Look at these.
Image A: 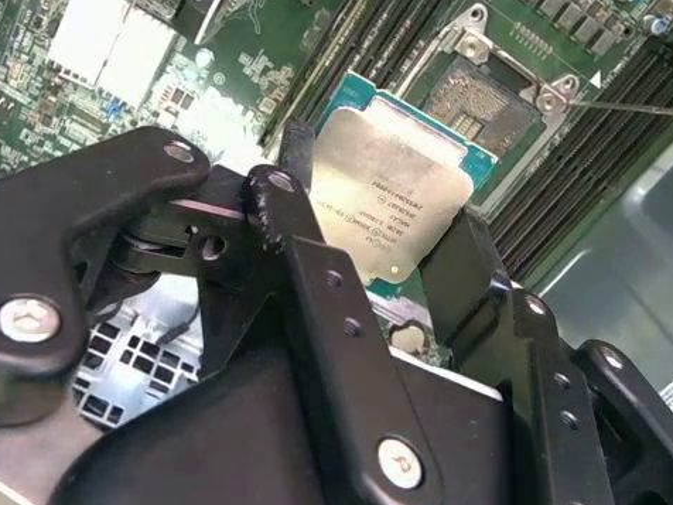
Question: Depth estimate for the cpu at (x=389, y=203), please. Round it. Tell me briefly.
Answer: Approximately 6 inches.

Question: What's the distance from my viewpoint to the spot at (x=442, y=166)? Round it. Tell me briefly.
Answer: 5 inches.

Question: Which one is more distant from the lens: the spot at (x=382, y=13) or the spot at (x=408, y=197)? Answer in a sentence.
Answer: The spot at (x=382, y=13) is further.

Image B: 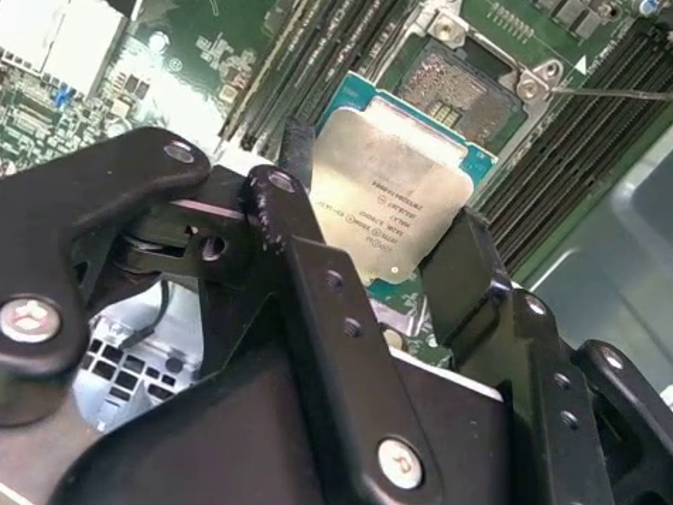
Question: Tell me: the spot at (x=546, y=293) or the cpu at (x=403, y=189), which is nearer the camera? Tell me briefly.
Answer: The cpu at (x=403, y=189), I think.

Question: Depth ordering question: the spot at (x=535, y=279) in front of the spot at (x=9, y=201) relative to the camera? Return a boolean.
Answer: False

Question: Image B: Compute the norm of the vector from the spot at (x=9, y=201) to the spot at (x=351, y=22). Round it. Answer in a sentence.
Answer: It's about 7 inches.

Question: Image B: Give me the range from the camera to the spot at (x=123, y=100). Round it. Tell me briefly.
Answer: Around 10 inches.

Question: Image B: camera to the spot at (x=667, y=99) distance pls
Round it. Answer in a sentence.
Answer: It's 10 inches away.

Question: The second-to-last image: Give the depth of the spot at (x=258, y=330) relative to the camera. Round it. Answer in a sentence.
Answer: I'd estimate 4 inches.

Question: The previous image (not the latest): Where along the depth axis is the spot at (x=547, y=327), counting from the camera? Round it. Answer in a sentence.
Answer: I'd say 5 inches.

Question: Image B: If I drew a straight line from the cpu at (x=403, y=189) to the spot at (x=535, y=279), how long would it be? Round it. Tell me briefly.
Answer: Straight line: 7 inches.

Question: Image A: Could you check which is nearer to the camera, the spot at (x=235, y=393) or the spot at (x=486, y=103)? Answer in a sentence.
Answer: The spot at (x=235, y=393) is closer to the camera.

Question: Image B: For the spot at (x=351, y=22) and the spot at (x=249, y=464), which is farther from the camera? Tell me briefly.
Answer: Looks like the spot at (x=351, y=22).

